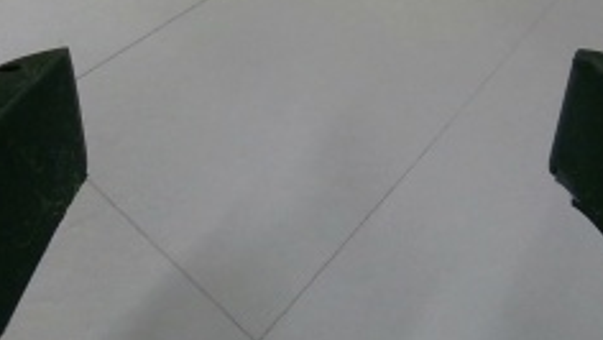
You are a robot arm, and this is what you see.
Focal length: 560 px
Prompt: Is it the case that pixel (415, 113) is closer to the camera than pixel (134, 269)? Yes or no?
Response: no

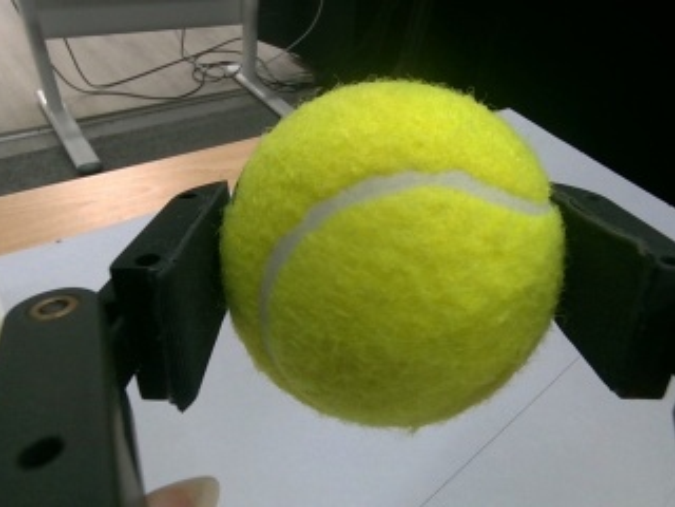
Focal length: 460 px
Prompt: Is it the case that pixel (13, 252) is closer to the camera than pixel (315, 51)? Yes or no?
Response: yes

